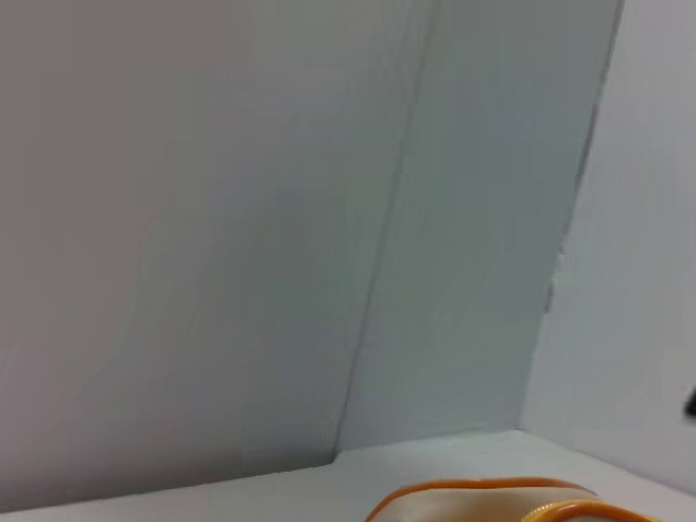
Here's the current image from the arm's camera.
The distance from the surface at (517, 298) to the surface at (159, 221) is 57 centimeters.
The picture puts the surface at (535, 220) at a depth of 89 centimeters.
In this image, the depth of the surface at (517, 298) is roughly 90 centimeters.
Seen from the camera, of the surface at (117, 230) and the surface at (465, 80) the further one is the surface at (465, 80).
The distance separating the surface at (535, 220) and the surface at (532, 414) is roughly 29 centimeters.
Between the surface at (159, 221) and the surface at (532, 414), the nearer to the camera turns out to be the surface at (159, 221).
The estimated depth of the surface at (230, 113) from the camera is 49 centimeters.
